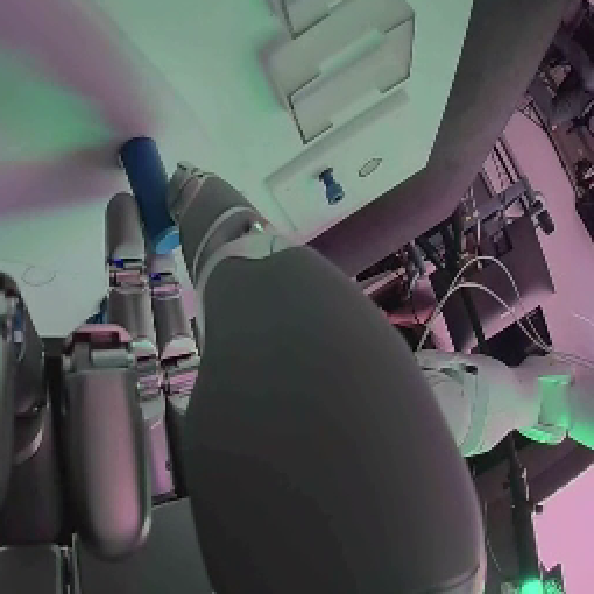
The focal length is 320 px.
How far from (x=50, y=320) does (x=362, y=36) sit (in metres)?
0.27

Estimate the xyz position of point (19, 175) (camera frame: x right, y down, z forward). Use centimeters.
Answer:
(-11.4, -4.4, 9.5)

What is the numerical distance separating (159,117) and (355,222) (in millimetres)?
318

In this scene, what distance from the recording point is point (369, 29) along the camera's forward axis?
11.6 centimetres

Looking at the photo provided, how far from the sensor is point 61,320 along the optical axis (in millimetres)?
216

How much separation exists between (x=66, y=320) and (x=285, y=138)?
0.21m

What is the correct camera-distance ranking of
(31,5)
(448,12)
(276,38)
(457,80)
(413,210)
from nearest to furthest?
(31,5) < (276,38) < (448,12) < (457,80) < (413,210)

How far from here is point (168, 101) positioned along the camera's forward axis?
11.6cm

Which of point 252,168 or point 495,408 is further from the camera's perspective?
point 495,408

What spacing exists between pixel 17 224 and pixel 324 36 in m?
0.16

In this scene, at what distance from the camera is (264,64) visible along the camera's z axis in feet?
0.42

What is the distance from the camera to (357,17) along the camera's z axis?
112 mm

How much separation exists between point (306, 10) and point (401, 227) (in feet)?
1.64

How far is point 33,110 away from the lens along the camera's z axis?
7.9 cm

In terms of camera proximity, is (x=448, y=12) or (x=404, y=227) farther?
(x=404, y=227)

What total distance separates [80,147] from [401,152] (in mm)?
254

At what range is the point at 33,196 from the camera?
0.11 meters

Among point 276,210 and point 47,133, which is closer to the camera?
point 47,133

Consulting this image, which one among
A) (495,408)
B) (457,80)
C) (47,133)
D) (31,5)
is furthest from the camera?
(495,408)

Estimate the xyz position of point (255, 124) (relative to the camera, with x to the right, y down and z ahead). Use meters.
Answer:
(-0.020, -0.075, 0.160)

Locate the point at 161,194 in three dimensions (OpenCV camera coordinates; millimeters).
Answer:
(-51, -32, 111)

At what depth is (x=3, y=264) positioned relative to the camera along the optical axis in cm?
12.7

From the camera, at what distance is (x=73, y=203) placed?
0.418 feet
